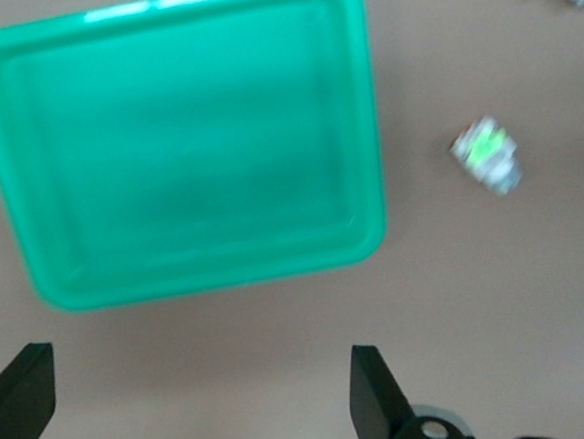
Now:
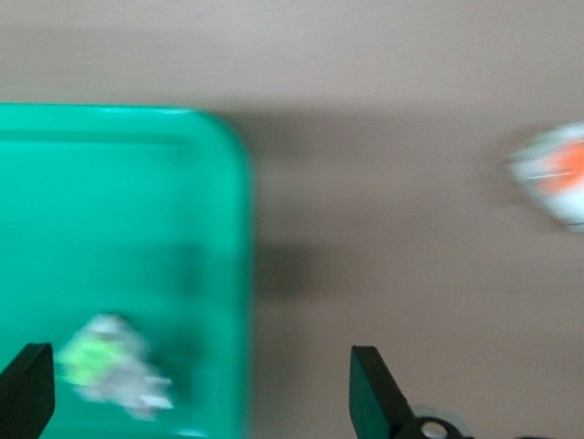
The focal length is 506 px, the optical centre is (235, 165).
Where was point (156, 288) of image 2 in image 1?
[307, 108]
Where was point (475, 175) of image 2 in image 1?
out of view
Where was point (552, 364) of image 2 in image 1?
[578, 106]
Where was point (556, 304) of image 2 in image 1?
[575, 62]
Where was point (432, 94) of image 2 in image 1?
out of view
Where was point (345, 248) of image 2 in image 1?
[430, 52]
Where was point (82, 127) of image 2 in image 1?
out of view
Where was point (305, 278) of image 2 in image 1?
[406, 79]
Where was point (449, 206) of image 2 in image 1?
[495, 7]
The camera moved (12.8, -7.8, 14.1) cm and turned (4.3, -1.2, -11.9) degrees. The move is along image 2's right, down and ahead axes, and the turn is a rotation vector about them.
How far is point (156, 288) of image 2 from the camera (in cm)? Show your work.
Same point in image 1: (307, 108)
Lens distortion: small
Without the rotation = (307, 108) rotated by (-4.3, 1.2, 11.9) degrees = (324, 163)
Parallax in x = 324 - 156 = 168 px
Pixels from centre = 324 - 235 = 89 px
Depth = (focal length · move right - pixels from centre · move ahead) / parallax = (506 · 12.8 - 89 · 14.1) / 168 = (6476.8 - 1254.9) / 168 = 5221.9 / 168 = 31.1 cm
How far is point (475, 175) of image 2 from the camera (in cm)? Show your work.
Same point in image 1: out of view, so can't triangulate
Depth ≈ 28.9 cm
